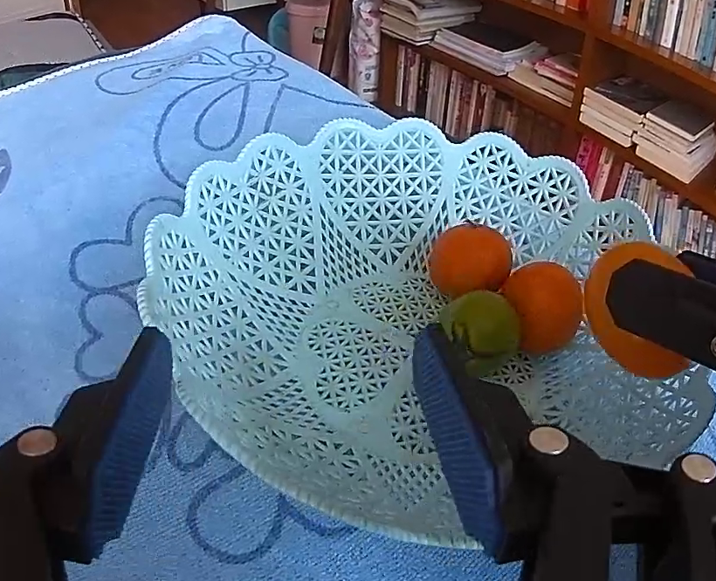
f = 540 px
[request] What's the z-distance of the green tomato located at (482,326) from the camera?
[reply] 20 centimeters.
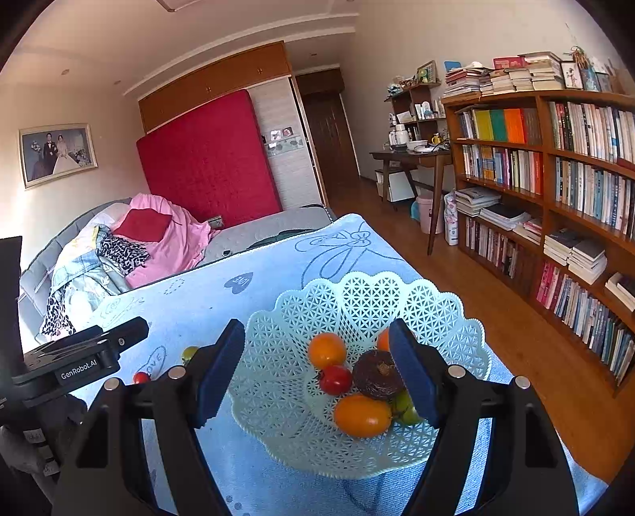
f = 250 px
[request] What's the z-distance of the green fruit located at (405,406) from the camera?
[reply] 14 centimeters.
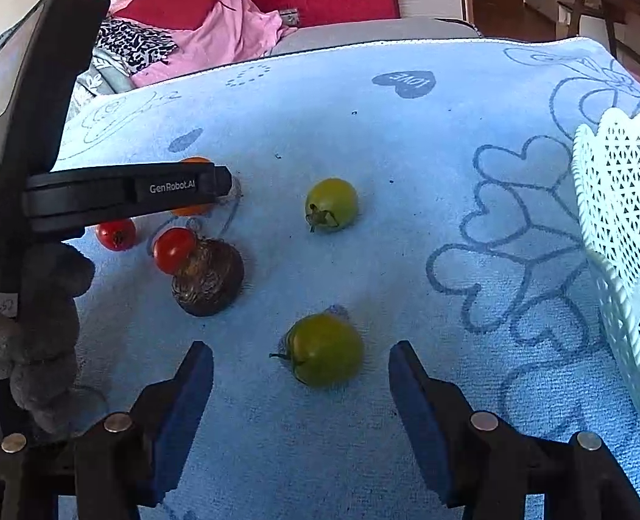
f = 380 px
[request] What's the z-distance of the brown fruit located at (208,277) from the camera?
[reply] 17 centimeters.
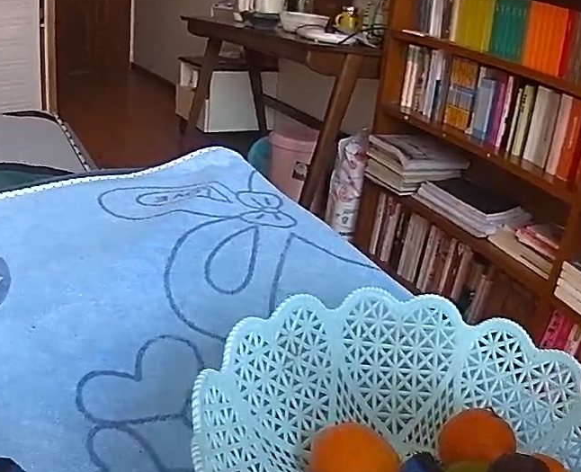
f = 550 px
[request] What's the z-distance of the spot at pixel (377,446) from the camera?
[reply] 21 centimeters.
